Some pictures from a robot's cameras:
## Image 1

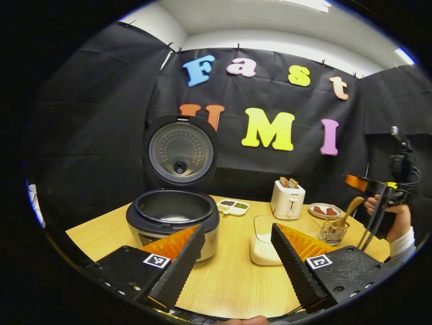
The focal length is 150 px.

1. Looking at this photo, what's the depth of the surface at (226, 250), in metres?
0.365 m
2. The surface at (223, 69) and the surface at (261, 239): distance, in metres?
1.245 m
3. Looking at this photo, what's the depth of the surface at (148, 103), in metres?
0.930 m
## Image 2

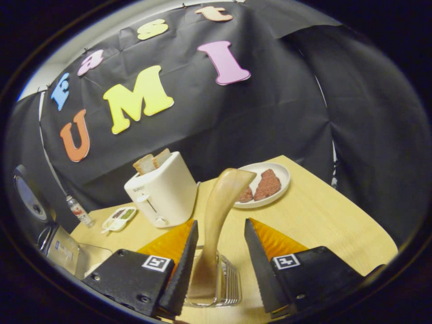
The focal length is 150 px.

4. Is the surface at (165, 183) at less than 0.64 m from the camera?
Yes
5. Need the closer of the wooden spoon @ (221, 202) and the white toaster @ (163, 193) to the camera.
The wooden spoon
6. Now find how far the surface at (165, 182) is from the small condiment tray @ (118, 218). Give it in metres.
0.362 m
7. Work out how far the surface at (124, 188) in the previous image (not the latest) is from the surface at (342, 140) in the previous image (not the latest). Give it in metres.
1.630 m
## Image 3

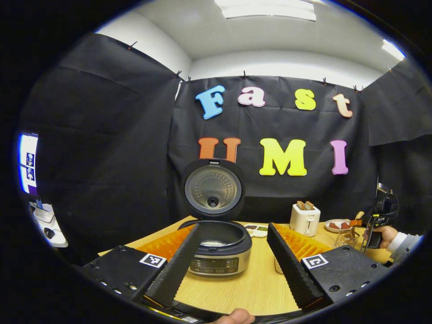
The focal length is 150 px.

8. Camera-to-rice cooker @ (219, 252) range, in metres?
0.288 m
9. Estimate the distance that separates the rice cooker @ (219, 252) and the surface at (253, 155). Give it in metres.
0.826 m
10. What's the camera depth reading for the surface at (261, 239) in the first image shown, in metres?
0.361 m
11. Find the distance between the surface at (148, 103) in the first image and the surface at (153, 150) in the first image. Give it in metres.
0.785 m
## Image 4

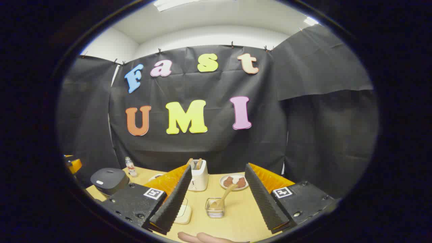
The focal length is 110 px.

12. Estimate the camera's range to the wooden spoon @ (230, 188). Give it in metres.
0.371 m
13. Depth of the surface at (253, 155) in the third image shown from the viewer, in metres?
1.005 m
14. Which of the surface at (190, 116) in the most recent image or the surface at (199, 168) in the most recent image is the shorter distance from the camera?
The surface at (199, 168) in the most recent image
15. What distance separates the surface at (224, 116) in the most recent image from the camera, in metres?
0.937 m
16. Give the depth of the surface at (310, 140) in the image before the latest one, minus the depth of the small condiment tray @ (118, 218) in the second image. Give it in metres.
0.445 m
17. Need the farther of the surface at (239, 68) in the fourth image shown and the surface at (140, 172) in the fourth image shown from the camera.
The surface at (239, 68) in the fourth image shown
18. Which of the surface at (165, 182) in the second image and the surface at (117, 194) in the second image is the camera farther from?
The surface at (117, 194) in the second image
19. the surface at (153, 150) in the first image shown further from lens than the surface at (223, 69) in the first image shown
No
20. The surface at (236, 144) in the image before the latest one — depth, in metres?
1.050 m
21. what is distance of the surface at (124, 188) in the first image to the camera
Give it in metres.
0.852 m
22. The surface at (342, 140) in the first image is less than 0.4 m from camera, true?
No
